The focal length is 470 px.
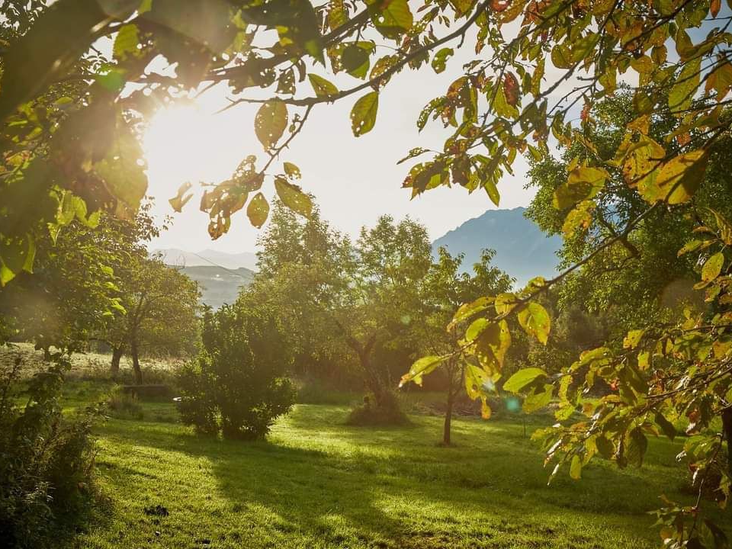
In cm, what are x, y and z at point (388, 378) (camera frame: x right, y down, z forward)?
(141, 661, 3000)

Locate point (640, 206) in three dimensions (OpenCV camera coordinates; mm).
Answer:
(7106, -1768, 12487)

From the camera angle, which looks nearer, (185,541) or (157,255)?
(185,541)

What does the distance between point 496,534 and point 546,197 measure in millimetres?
8877

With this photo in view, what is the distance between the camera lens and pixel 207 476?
943 cm

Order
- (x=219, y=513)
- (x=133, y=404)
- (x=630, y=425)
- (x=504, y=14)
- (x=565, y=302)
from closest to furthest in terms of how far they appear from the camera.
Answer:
(x=630, y=425) → (x=504, y=14) → (x=219, y=513) → (x=565, y=302) → (x=133, y=404)

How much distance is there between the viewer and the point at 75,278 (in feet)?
21.2

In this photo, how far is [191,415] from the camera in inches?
565

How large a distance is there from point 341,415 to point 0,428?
57.8ft

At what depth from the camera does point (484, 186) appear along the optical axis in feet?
5.33

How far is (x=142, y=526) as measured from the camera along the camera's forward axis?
21.0 feet

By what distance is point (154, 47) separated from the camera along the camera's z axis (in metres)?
0.78

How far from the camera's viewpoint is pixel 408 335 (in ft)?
69.3

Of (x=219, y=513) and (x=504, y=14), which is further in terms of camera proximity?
(x=219, y=513)

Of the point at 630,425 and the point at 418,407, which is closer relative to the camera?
the point at 630,425

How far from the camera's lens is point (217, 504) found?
7.82 m

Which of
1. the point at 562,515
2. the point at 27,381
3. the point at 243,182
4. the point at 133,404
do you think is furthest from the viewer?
the point at 133,404

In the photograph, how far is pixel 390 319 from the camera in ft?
70.7

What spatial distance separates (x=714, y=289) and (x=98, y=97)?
2.96 meters

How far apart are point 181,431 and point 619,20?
50.6 feet

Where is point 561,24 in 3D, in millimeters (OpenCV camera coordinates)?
(854, -1097, 2097)

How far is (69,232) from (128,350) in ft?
107

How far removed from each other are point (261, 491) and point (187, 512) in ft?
6.43
